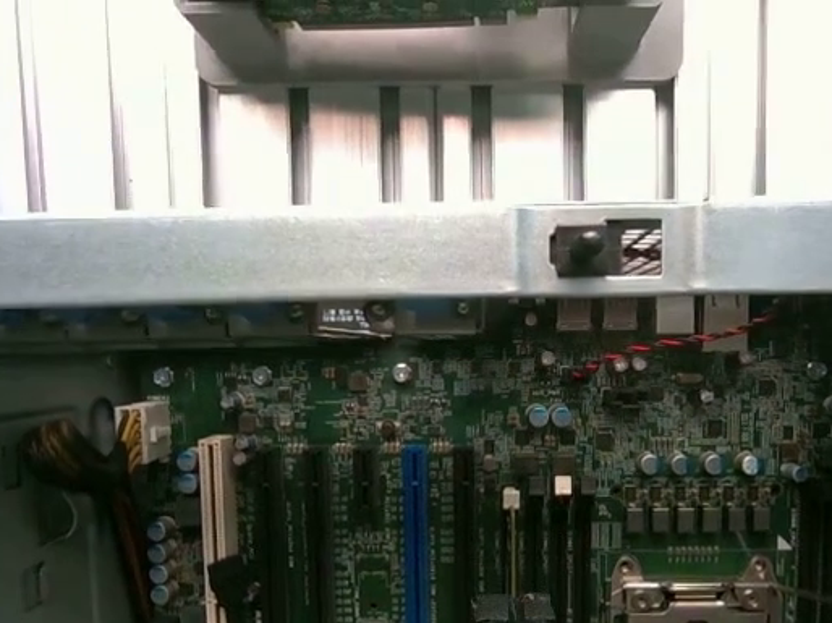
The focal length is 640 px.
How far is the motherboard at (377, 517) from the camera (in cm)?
26.9
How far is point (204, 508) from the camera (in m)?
0.256
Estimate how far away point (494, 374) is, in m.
0.265
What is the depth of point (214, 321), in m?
0.156
